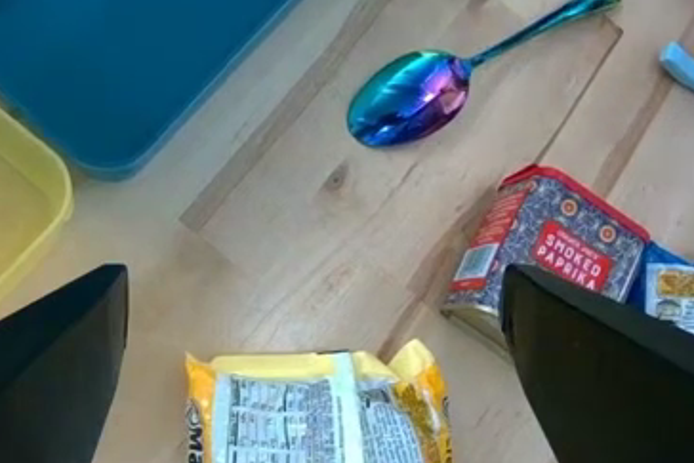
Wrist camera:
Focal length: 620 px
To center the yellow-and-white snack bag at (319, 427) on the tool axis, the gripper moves 1.3 cm right and 12.4 cm down.
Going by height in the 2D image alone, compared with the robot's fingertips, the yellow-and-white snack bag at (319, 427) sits lower.
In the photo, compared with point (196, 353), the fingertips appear higher.
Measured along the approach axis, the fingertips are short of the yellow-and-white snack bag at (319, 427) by 10.5 cm.
